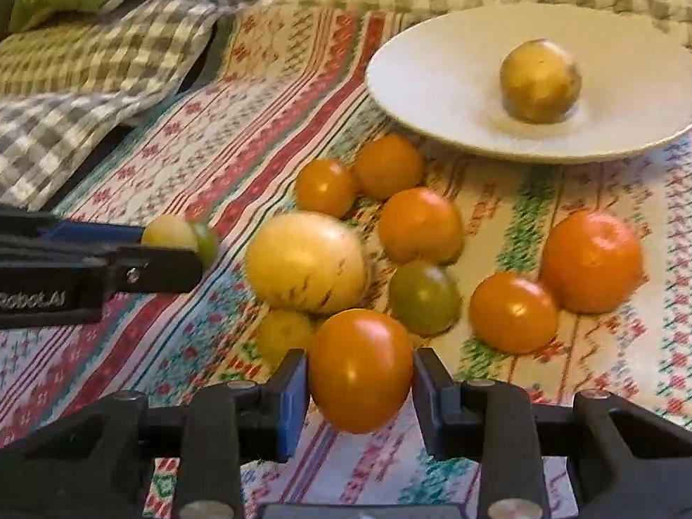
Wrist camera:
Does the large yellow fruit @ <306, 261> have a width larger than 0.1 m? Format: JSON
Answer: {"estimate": false}
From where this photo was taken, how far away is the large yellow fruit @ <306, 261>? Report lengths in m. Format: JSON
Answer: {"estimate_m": 0.207}
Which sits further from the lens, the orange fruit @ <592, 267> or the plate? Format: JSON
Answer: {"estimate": "plate"}
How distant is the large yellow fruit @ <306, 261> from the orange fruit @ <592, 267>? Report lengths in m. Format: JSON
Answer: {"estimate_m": 0.114}
